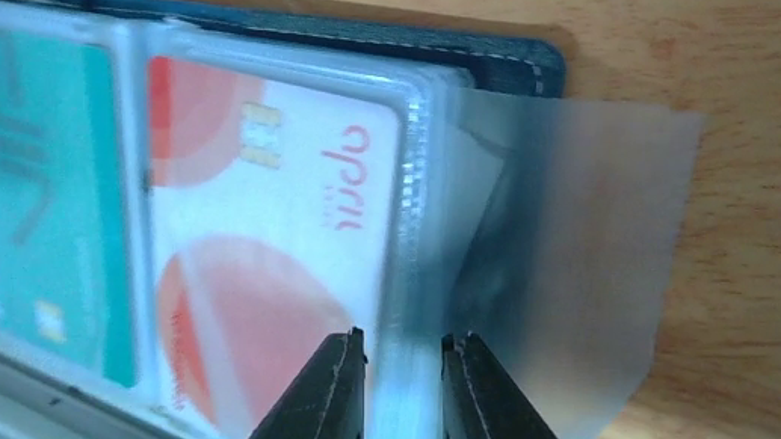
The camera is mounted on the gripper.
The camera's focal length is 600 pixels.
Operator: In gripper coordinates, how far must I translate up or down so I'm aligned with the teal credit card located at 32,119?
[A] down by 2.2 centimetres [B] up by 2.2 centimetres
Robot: B
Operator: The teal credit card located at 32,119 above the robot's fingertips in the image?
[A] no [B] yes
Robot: B
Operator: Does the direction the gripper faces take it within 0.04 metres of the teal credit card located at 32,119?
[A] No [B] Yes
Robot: A
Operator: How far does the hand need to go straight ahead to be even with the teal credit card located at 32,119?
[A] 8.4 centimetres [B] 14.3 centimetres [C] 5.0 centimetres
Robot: C
